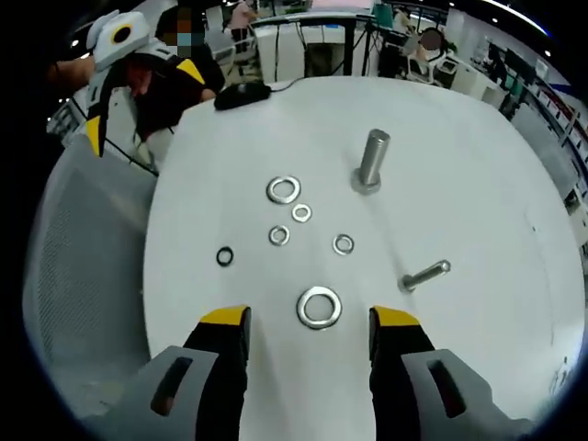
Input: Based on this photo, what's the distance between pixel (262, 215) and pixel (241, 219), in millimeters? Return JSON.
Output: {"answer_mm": 21}
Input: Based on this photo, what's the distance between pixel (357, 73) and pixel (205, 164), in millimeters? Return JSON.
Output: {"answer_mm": 1906}
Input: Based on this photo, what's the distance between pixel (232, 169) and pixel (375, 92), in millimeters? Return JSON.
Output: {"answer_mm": 323}
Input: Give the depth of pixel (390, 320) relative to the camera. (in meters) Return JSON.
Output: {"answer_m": 0.083}
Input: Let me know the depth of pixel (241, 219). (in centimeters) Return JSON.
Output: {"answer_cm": 18.2}
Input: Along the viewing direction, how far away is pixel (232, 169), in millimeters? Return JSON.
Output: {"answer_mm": 215}
